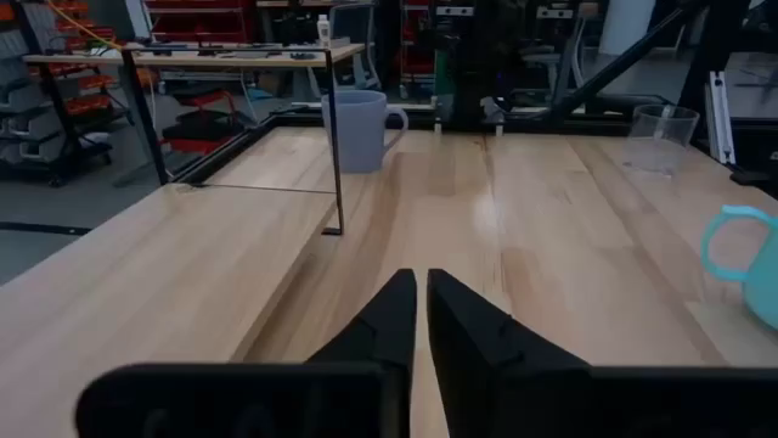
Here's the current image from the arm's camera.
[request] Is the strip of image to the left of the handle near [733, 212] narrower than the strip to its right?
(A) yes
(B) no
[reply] B
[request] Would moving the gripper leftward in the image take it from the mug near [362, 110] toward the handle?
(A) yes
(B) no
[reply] B
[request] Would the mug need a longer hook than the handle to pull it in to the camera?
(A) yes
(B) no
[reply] A
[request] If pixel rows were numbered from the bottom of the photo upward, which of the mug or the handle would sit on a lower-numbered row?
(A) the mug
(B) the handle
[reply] B
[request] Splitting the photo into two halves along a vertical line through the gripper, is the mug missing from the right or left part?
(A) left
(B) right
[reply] B
